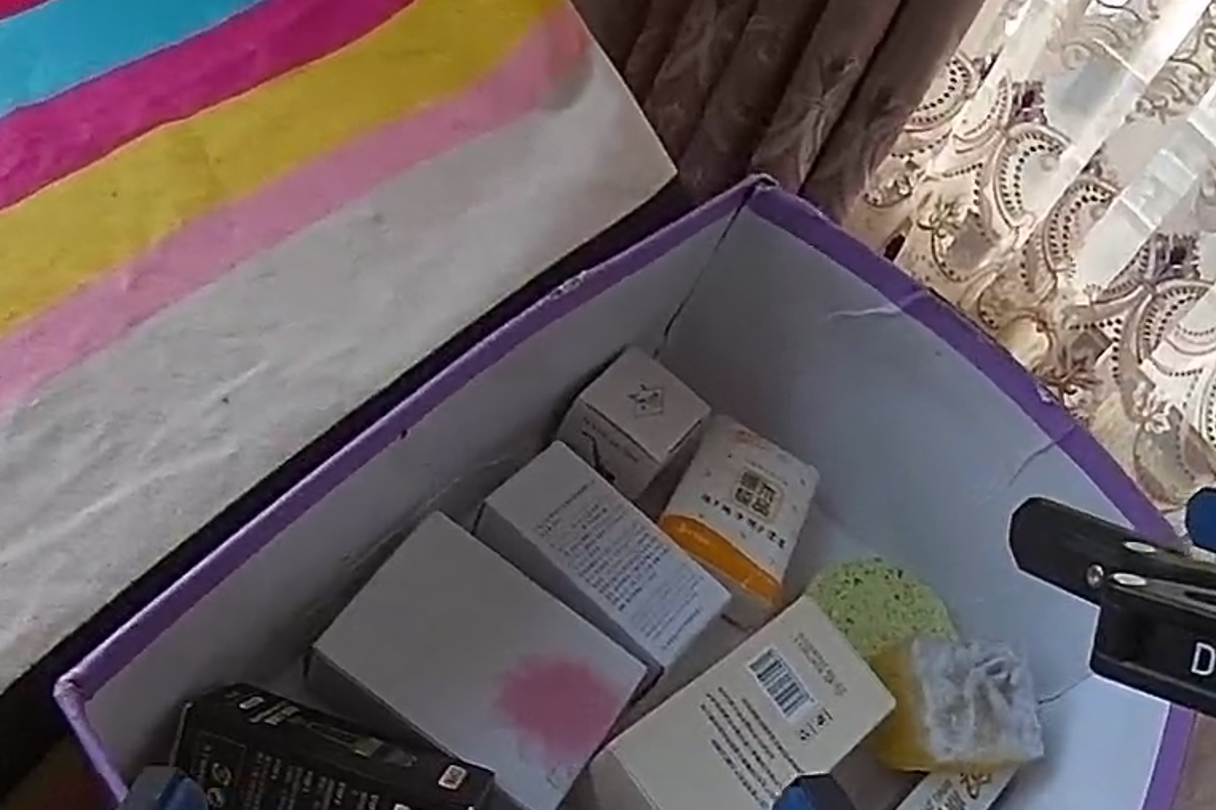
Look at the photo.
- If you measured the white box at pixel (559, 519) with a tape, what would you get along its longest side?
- 8.2 cm
